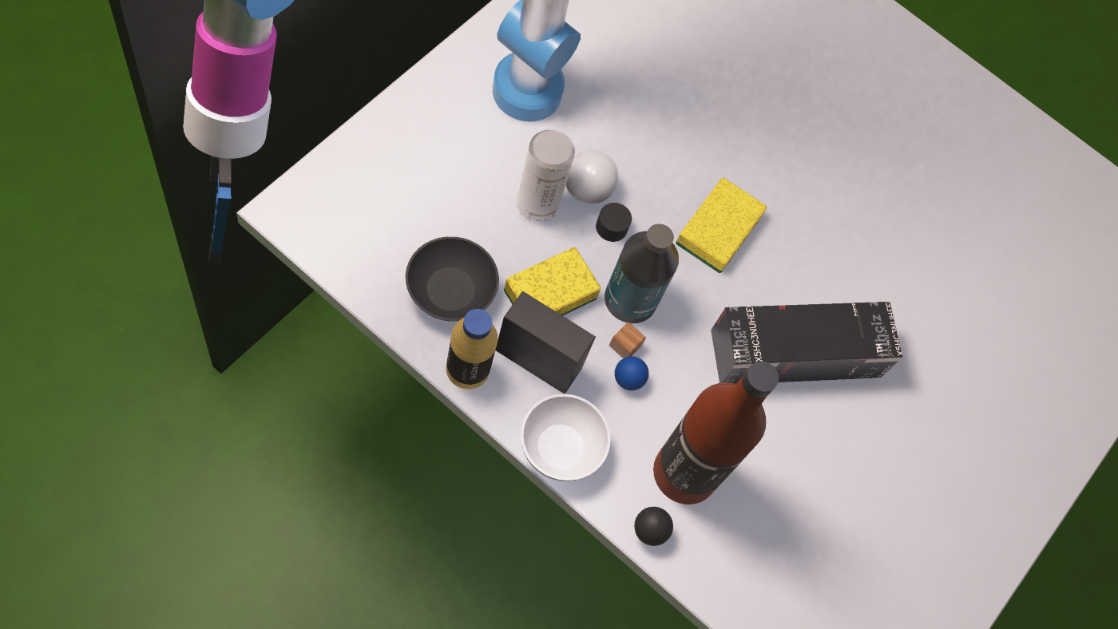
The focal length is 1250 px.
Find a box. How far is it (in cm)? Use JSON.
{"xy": [544, 342], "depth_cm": 135.7}
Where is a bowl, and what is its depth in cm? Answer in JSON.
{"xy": [564, 437], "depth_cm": 141.4}
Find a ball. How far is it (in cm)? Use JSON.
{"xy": [653, 526], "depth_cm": 134.7}
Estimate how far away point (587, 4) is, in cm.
167.5
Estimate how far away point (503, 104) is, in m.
1.568
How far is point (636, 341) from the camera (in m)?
1.449
